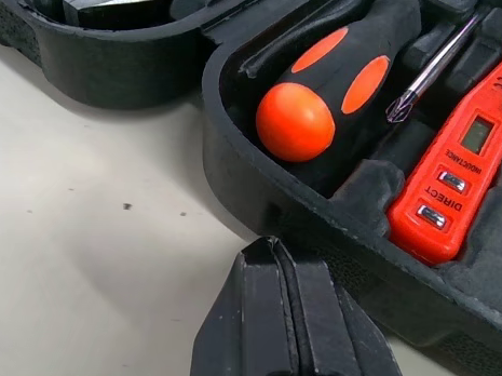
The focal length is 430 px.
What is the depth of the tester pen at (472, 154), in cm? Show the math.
Physical size ≈ 1.8 cm
Endpoints: (435, 137), (498, 167)
Size in pixels = √((498 - 435)² + (167 - 137)²) = 70 px
Distance = focal length × physical size / size in pixels = 430 × 1.8 / 70 = 11.1 cm
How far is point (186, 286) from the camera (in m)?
0.10
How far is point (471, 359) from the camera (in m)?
0.09
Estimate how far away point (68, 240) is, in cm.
10.3
